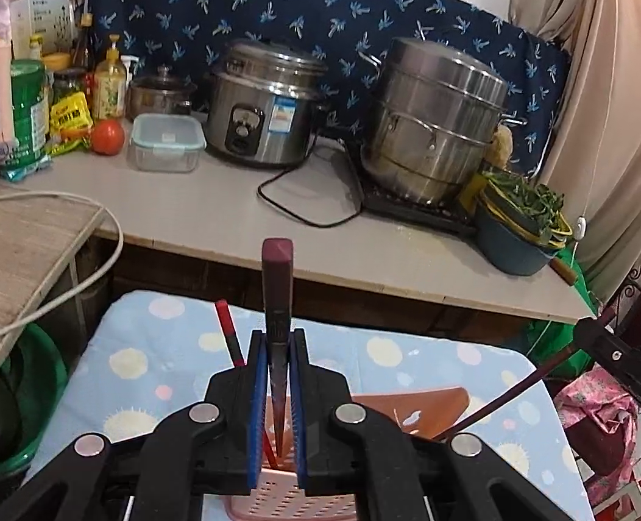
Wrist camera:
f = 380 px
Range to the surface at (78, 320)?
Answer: 57.9 centimeters.
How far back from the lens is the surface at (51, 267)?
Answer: 36.6 centimeters.
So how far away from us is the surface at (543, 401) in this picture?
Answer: 50.9 centimeters.
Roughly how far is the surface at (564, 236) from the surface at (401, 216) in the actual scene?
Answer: 37.7 centimeters.
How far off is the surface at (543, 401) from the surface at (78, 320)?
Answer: 82.5 centimeters.
